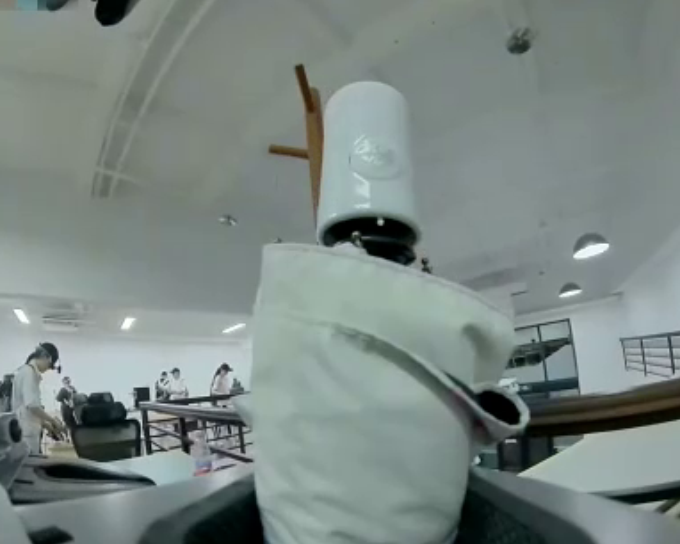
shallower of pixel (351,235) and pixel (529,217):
pixel (351,235)
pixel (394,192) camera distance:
86 millimeters
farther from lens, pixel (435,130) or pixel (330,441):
pixel (435,130)
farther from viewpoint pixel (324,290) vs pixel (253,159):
pixel (253,159)
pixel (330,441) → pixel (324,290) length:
37 millimeters
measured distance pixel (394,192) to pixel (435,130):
3333 millimeters
